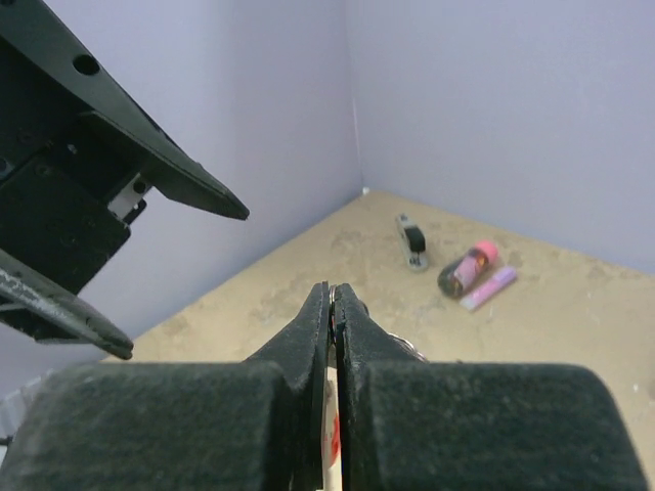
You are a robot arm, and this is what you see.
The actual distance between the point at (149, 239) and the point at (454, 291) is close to 20.2 inches.
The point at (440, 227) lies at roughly 32.3 inches from the camera.
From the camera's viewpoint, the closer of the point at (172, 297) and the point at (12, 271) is the point at (12, 271).
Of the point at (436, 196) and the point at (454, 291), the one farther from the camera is the point at (436, 196).
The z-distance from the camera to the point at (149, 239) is 26.8 inches.
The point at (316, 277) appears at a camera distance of 29.5 inches.
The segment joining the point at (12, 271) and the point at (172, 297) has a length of 25.9 inches.
